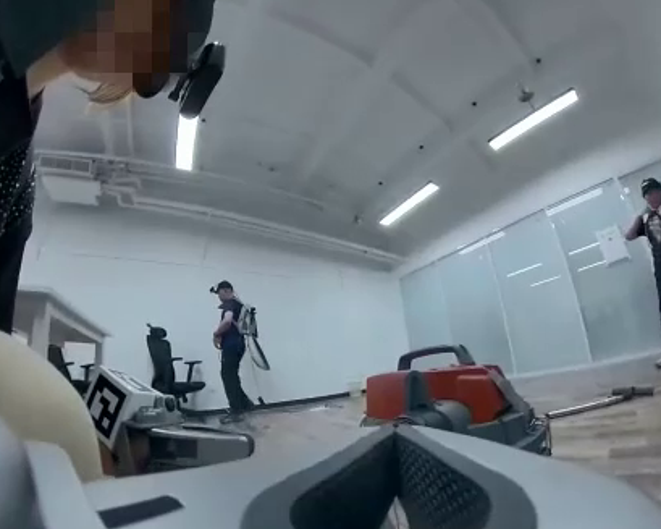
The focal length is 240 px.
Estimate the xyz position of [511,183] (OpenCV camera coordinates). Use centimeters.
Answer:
(299.5, -155.3, 347.6)

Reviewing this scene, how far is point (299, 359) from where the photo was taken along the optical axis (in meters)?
4.054

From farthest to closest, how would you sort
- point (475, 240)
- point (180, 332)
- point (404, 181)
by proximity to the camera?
point (404, 181) → point (475, 240) → point (180, 332)

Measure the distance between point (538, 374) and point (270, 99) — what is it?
5.527 meters

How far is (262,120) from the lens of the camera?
3.623m

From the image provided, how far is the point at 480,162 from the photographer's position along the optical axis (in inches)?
150.87

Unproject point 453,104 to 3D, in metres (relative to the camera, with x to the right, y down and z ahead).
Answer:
(1.657, -2.486, 3.136)

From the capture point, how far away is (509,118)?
9.759 ft

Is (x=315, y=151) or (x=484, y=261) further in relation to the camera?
(x=315, y=151)

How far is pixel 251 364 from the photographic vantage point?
145.17 inches

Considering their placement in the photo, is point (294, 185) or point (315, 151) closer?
point (315, 151)

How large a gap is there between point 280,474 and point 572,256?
4.073 meters

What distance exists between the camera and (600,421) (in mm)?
558

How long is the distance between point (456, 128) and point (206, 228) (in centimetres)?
443.4

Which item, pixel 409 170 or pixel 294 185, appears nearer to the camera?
pixel 409 170

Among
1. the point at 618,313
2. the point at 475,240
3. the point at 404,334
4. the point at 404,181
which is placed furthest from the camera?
the point at 404,334

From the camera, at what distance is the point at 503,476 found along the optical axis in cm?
5.1

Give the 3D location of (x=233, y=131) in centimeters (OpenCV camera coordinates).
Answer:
(-155.6, -206.2, 375.4)

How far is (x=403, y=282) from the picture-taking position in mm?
5467

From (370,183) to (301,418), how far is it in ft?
13.975

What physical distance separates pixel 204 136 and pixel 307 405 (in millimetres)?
4503

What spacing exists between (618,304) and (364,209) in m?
4.971

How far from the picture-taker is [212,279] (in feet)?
13.158
